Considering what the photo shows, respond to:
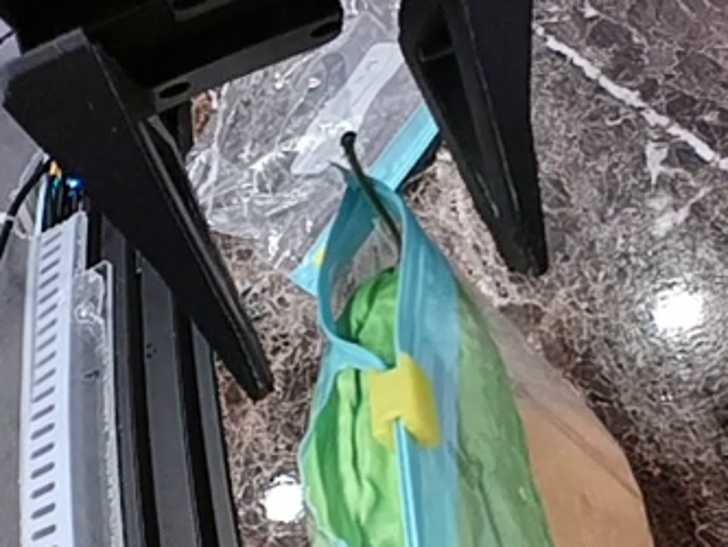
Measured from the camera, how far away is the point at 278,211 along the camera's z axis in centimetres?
35.1

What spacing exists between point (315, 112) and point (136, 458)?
190mm

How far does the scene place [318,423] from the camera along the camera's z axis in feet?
0.421

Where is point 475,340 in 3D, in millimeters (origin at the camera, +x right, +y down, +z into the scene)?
(20, 12, 135)

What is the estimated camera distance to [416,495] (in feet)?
0.360

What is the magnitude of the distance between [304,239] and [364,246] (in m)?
0.174

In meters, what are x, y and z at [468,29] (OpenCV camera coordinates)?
(0.019, -0.045, 0.134)

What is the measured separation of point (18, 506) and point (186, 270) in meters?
0.269

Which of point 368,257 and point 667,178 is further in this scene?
point 667,178

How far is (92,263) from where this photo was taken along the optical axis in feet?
1.310

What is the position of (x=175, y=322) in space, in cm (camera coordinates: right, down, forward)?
(-8.8, 2.3, 34.5)

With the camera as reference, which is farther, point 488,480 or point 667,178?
point 667,178

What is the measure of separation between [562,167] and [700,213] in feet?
0.199

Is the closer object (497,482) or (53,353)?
(497,482)

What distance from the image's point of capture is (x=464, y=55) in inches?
5.44

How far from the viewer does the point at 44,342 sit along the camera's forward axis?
0.387 meters

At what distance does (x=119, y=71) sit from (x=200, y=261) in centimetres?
3.8

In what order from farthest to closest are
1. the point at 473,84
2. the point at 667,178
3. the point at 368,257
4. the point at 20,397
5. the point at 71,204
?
the point at 71,204 > the point at 20,397 > the point at 667,178 > the point at 368,257 > the point at 473,84

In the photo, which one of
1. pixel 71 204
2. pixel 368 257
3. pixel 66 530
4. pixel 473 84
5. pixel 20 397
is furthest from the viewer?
pixel 71 204

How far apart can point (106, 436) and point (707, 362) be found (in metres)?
0.257

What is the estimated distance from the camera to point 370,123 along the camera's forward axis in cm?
35.1

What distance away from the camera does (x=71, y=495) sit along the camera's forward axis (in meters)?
0.322

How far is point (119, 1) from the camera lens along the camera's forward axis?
0.429 ft
